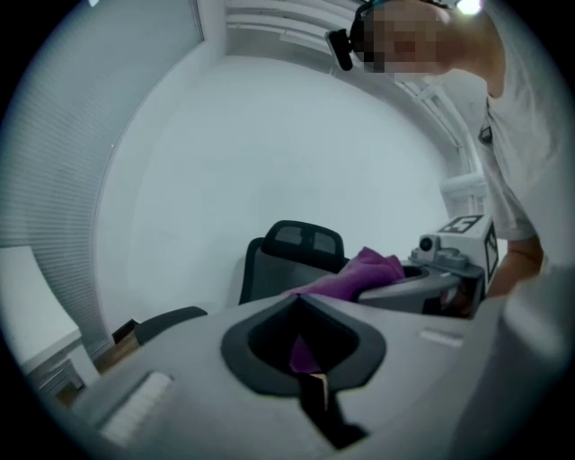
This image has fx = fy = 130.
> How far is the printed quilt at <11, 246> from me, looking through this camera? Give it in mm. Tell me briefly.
I can't answer that: there isn't a printed quilt in the photo.
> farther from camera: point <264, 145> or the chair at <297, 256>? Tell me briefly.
Farther: point <264, 145>
